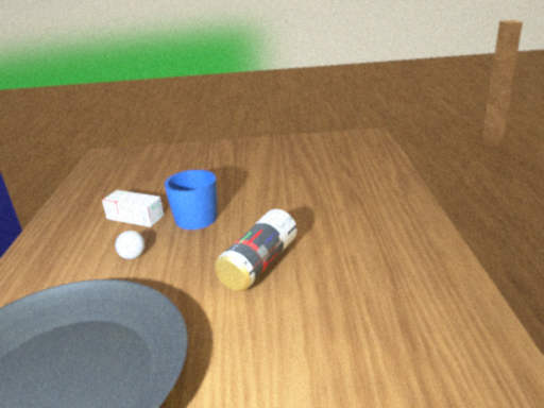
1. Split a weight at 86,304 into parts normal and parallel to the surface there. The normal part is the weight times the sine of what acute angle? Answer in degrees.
Approx. 59 degrees
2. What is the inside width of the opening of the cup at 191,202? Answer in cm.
Approx. 7 centimeters
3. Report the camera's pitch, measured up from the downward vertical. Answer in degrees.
Approx. 61 degrees
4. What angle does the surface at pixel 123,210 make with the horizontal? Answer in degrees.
Approx. 90 degrees
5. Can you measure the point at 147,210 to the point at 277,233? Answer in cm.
Approx. 23 centimeters
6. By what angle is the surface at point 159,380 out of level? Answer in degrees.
Approx. 31 degrees
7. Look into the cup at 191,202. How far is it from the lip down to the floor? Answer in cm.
Approx. 6 centimeters
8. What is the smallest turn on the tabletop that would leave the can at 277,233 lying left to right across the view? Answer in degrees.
Approx. 60 degrees
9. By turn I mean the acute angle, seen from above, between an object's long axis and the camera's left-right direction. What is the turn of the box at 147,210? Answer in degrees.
Approx. 23 degrees
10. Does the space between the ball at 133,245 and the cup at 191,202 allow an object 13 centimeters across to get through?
No
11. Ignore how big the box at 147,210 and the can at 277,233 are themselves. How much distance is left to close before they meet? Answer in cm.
Approx. 19 centimeters
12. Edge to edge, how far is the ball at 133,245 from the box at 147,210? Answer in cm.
Approx. 6 centimeters
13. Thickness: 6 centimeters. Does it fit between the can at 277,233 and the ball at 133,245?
Yes
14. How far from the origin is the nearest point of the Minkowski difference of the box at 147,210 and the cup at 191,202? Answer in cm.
Approx. 2 centimeters
